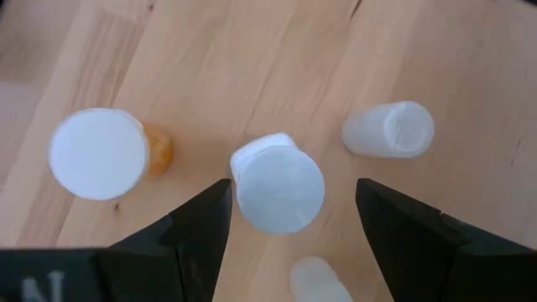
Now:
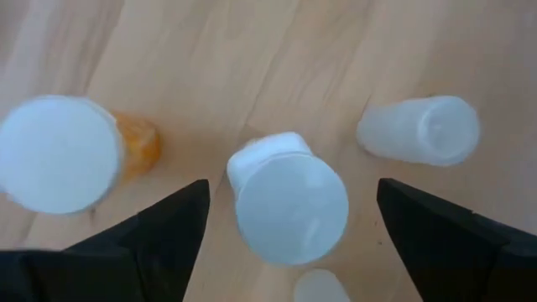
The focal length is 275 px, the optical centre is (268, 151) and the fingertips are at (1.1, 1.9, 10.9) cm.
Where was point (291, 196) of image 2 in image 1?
[279, 180]
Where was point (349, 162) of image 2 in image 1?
[334, 160]
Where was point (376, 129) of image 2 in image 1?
[353, 130]
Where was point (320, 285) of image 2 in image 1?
[314, 270]
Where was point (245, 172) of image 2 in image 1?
[242, 163]
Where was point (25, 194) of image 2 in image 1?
[75, 185]
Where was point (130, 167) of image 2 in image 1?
[153, 166]
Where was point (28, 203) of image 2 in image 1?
[76, 191]
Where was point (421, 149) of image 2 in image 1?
[388, 145]
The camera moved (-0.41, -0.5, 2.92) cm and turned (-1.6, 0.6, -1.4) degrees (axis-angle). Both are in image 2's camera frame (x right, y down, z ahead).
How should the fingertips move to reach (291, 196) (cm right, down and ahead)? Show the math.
In image 1: (279, 180)
Lens distortion: small
With the camera's turn undone = (279, 180) rotated by (1.6, -0.6, 1.4) degrees = (275, 172)
Disparity in y = 172 - 196 = -24 px
Pixels from centre = 172 - 151 = 21 px
Depth = (focal length * move down - pixels from centre * move ahead) / disparity = (275 * (-0.5) - 21 * 2.92) / (-24) = (-137.5 - 61.32) / (-24) = -198.82 / (-24) = 8.3 cm
Right of the camera = (x - centre x) * depth / focal length = (291 - 268) * 8.3 / 275 = 0.7 cm
Down from the camera = (y - centre y) * depth / focal length = (196 - 151) * 8.3 / 275 = 1.4 cm
Offset = (right, down, depth) - fingertips = (0.7, 1.4, 8.3) - (1.1, 1.9, 10.9) = (-0.4, -0.5, -2.6) cm
Is that point where the fingertips would close? maybe
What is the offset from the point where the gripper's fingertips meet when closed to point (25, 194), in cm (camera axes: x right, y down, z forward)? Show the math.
In image 1: (75, 185)
Lens distortion: small
With the camera's turn undone = (75, 185) rotated by (1.6, -0.6, 1.4) degrees = (71, 173)
Disparity in x = 71 - 25 = 46 px
Pixels from centre = 71 - 268 = -197 px
Depth = (focal length * move right - pixels from centre * move ahead) / disparity = (275 * (-0.41) - (-197) * 2.92) / 46 = (-112.75 - (-575.24)) / 46 = 462.49 / 46 = 10.1 cm
Right of the camera: about -9.1 cm
Down from the camera: about 1.6 cm
Offset = (right, down, depth) - fingertips = (-9.1, 1.6, 10.1) - (1.1, 1.9, 10.9) = (-10.2, -0.3, -0.8) cm
Is that point where the fingertips would close? no
